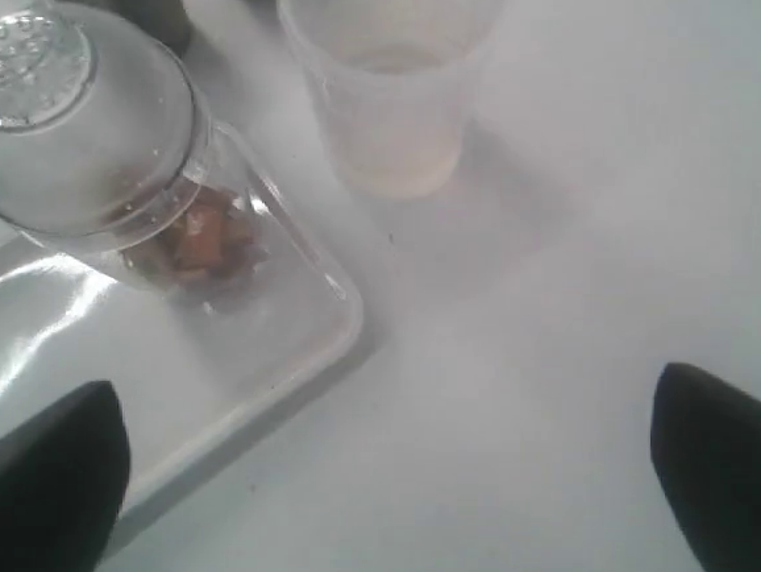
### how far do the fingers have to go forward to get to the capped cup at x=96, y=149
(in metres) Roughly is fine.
0.12 metres.

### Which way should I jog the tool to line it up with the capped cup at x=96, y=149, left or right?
Left.

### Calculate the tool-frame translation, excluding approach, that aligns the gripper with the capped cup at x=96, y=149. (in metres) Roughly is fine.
Left by 0.09 metres, up by 0.03 metres.

